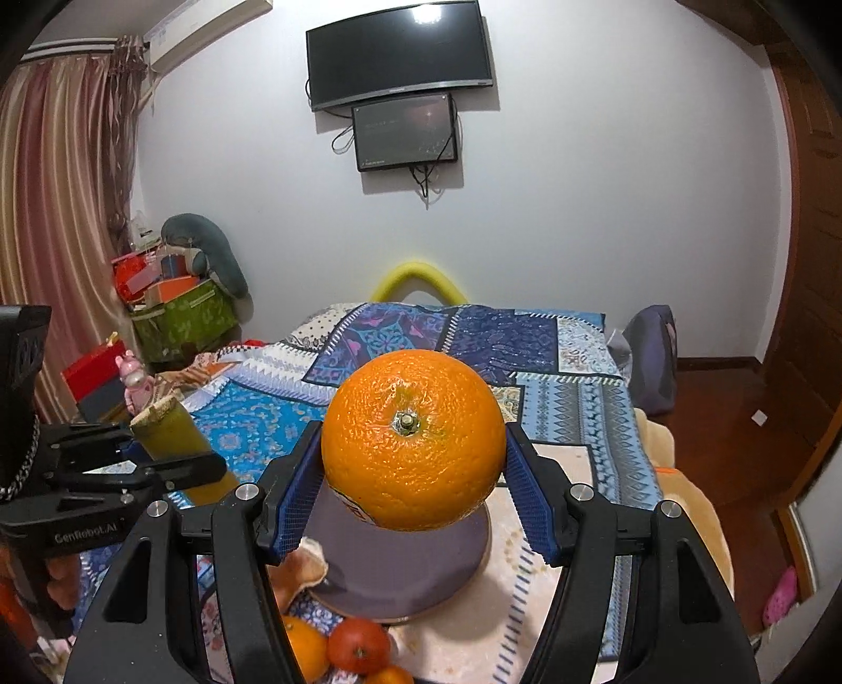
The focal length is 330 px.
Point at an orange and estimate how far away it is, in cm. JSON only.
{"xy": [413, 433], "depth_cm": 9.1}
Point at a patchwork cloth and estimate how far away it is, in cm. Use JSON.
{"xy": [548, 366], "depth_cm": 48.9}
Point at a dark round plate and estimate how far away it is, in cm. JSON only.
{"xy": [384, 575], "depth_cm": 24.1}
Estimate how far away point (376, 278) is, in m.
1.413
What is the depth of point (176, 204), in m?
1.369
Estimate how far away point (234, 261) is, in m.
1.428
